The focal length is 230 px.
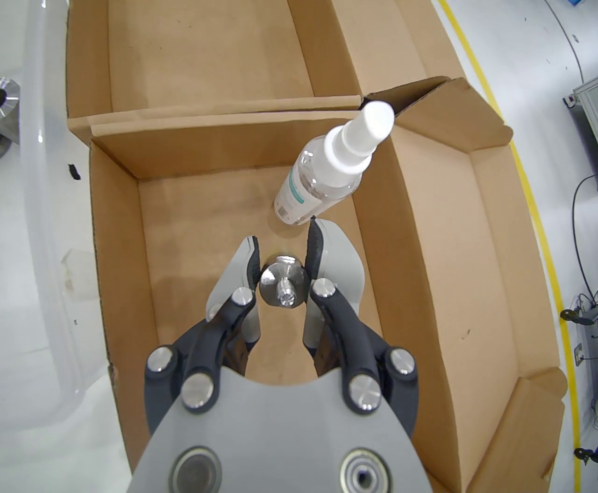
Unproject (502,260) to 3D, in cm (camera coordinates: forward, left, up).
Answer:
(28.4, -28.4, -3.2)

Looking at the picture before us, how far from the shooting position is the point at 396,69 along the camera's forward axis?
0.241m

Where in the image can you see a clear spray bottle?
[323,186]

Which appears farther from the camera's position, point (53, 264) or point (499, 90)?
point (499, 90)

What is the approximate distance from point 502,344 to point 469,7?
2.392 meters

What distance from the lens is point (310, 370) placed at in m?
0.209

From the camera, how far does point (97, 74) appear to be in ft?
0.582

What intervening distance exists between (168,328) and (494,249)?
39.7cm

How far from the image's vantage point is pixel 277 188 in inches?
8.86

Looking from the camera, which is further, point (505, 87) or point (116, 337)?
point (505, 87)

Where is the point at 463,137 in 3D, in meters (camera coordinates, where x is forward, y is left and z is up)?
(0.248, -0.200, 0.116)

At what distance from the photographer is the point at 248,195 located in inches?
8.61

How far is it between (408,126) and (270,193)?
141mm

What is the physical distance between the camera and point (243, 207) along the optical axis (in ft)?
0.709

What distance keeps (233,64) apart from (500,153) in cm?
36.6

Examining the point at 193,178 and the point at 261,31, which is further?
the point at 261,31

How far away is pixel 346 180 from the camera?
12.1 centimetres

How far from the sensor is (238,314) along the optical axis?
8.2 cm
